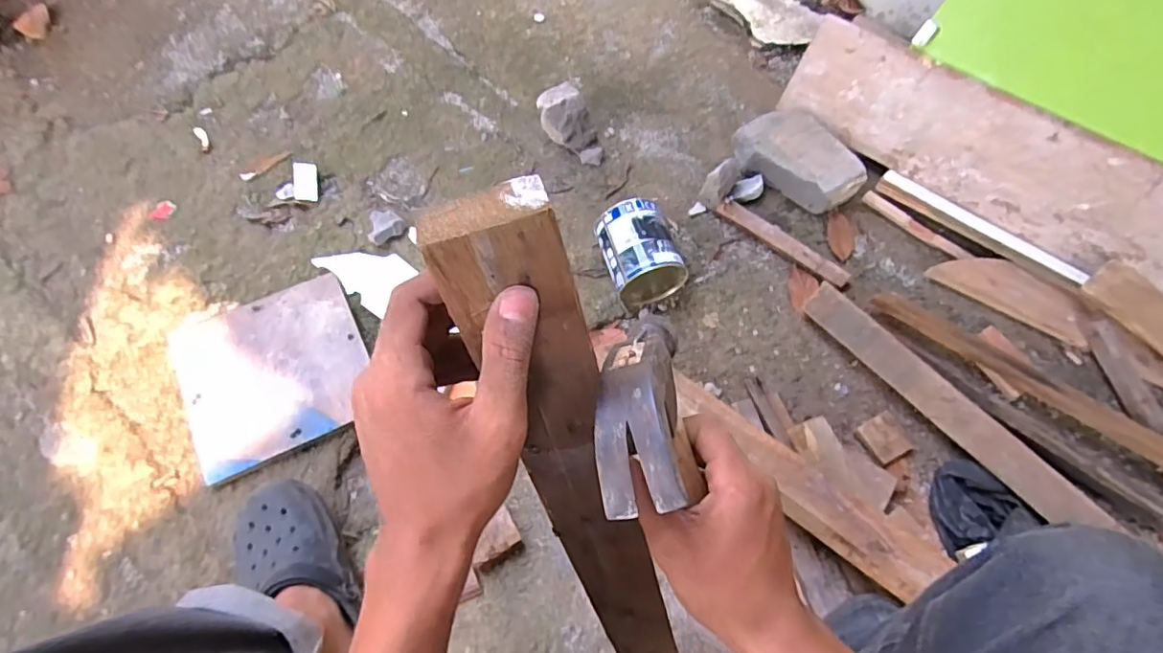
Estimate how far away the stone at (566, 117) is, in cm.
102.9
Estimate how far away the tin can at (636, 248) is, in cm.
90.3
